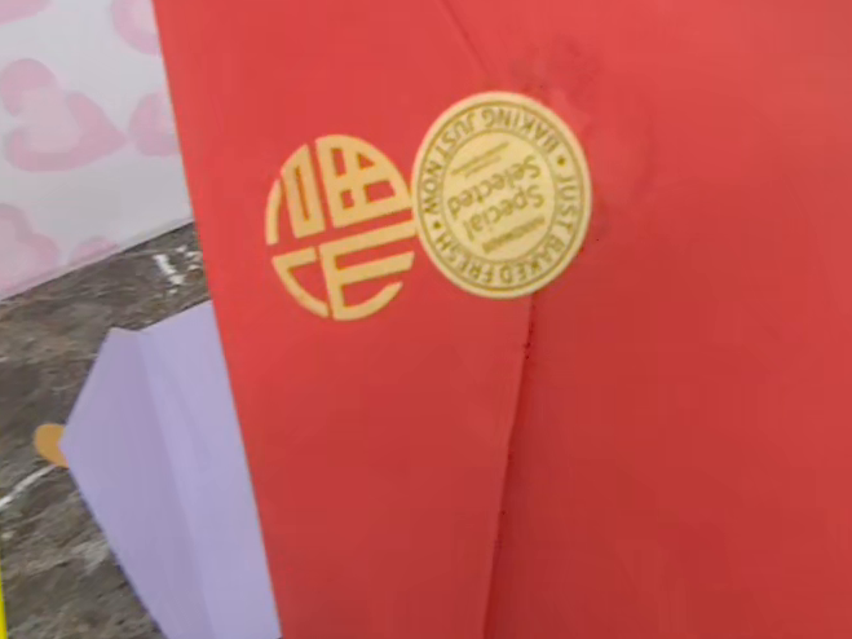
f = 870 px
Prompt: If the image were rotated 180 degrees, which side of the gold emblem at (340, 188) would the round gold sticker at (503, 188) be on, right or left? Format: JSON
Response: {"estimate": "left"}

Prompt: If the wrist camera were rolled a half turn about its viewing axis before the shot, which side of the gold emblem at (340, 188) would the round gold sticker at (503, 188) appear on, left or right? Format: JSON
Response: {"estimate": "left"}

